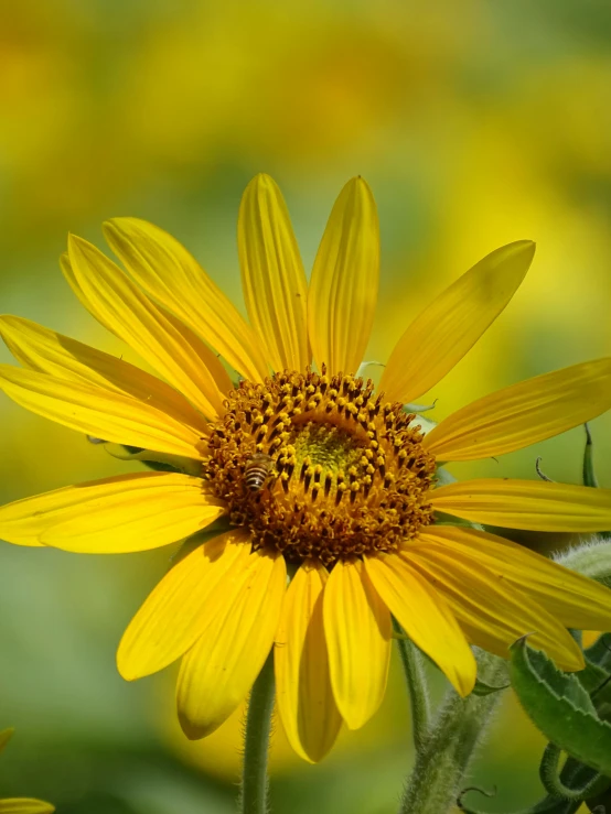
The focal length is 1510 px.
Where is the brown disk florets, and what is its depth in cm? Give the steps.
Position in the image: (320, 467)
Endpoints: (210, 434), (428, 502)
Span in pixels = √((428 - 210)² + (502 - 434)²) = 228 px
True span ≈ 4.9 cm
Distance from the camera = focal length · true span / span in pixels = 1510 · 4.9 / 228 = 32.5 cm
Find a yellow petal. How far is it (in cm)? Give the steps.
Position in the image: (304, 668)
Endpoints: (302, 564), (309, 760)
Span in pixels = √((309 - 302)² + (760 - 564)²) = 196 px
True span ≈ 3.6 cm
Distance from the camera = focal length · true span / span in pixels = 1510 · 3.6 / 196 = 27.7 cm
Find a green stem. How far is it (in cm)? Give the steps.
Position in the image: (415, 687)
Endpoints: (394, 618), (424, 747)
Span in pixels = √((424 - 394)² + (747 - 618)²) = 132 px
True span ≈ 2.7 cm
Distance from the camera = focal length · true span / span in pixels = 1510 · 2.7 / 132 = 30.9 cm
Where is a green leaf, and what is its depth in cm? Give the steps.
Position in the image: (154, 459)
Endpoints: (104, 447), (201, 469)
Span in pixels = √((201 - 104)² + (469 - 447)²) = 99 px
True span ≈ 2.1 cm
Distance from the camera = focal length · true span / span in pixels = 1510 · 2.1 / 99 = 32.0 cm
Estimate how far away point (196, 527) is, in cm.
30.1
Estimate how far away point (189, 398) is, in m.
0.333
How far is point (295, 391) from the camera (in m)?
0.343
